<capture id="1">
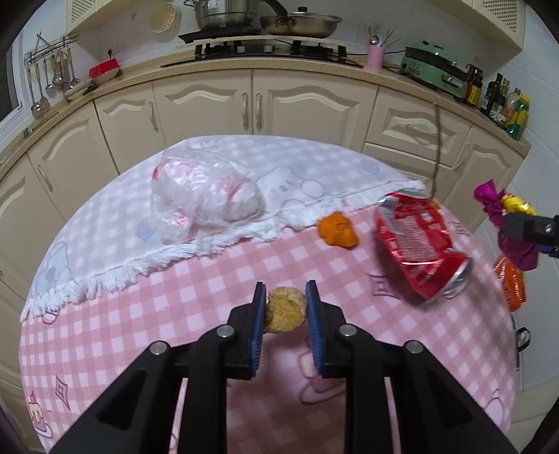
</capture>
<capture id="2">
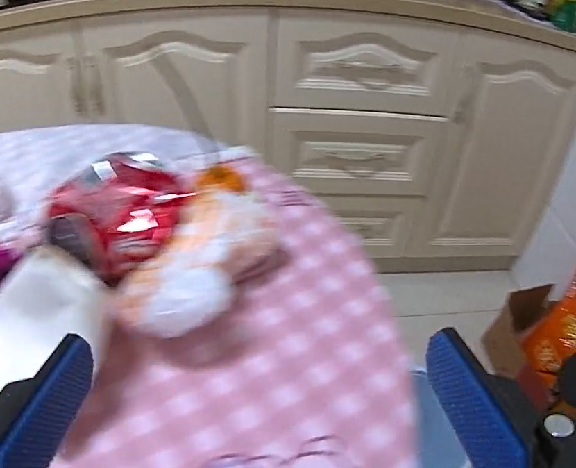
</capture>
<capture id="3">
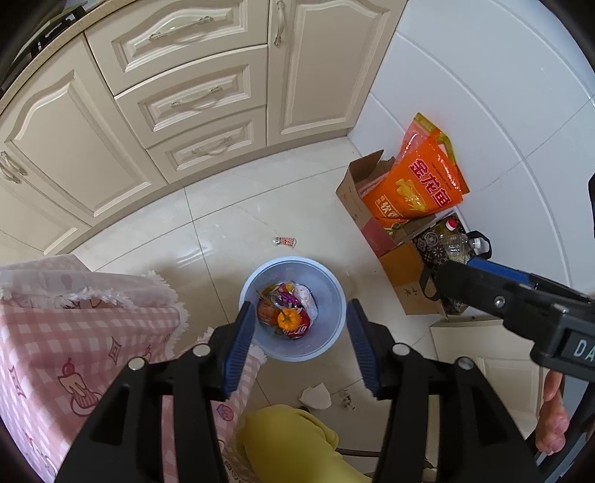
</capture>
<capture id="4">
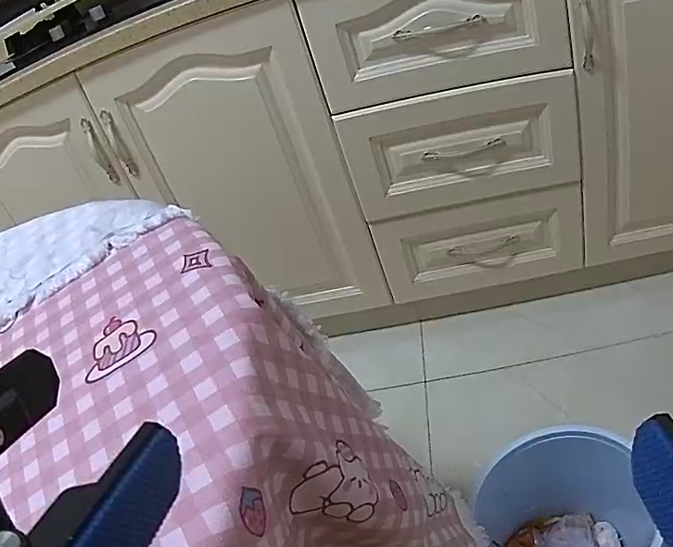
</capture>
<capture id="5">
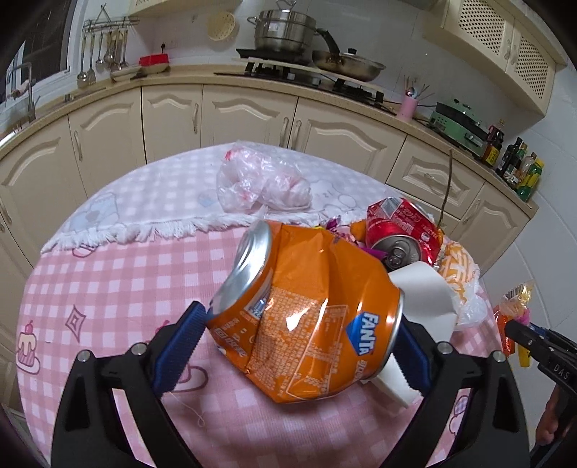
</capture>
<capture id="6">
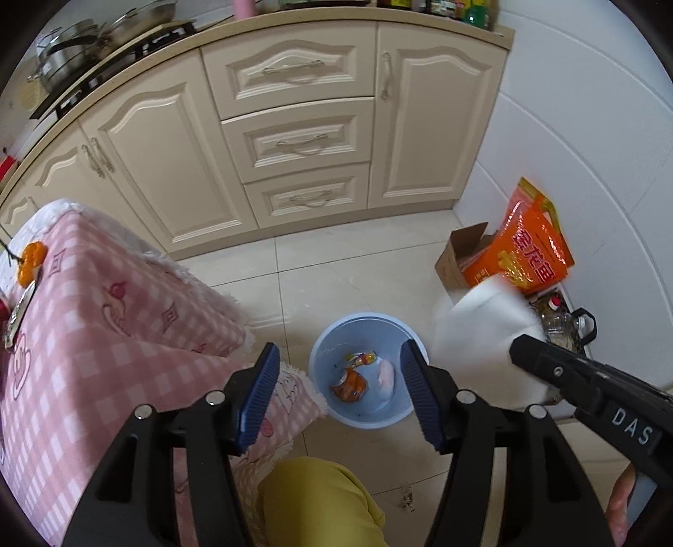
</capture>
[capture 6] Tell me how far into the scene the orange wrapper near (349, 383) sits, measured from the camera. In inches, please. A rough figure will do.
27 inches
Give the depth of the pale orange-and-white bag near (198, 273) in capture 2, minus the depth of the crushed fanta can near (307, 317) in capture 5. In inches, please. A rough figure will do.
5 inches
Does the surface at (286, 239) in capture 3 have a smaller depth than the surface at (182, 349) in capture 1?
no
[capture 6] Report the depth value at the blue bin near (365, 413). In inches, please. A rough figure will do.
26 inches
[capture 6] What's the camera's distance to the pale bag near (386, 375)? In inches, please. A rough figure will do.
27 inches
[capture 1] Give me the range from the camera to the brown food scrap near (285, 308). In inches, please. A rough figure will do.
4 inches
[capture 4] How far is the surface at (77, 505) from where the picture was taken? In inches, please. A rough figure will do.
3 inches
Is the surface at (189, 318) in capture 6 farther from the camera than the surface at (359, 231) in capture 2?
no
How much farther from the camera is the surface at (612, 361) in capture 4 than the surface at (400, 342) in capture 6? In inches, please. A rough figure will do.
17 inches
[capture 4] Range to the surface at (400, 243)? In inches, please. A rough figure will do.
43 inches
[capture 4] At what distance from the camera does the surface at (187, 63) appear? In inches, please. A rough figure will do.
34 inches
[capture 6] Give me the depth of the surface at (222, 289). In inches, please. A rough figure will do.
35 inches
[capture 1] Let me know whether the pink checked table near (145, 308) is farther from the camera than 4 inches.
yes
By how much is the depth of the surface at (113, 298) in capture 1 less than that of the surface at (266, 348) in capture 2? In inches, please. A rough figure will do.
4 inches
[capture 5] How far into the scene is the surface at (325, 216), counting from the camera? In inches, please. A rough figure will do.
10 inches
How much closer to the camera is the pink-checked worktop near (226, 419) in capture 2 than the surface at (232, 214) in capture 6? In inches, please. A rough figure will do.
24 inches
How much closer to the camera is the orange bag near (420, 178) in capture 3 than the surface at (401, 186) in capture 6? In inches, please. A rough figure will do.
10 inches
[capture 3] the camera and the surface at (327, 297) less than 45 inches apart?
yes
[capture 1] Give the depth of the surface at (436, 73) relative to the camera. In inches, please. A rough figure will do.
21 inches
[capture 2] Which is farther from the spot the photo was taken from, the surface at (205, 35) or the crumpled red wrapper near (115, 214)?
the surface at (205, 35)
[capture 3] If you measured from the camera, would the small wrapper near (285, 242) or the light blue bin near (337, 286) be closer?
the light blue bin
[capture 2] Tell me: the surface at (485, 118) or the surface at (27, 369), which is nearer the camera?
the surface at (27, 369)
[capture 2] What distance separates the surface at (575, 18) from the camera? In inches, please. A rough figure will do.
30 inches
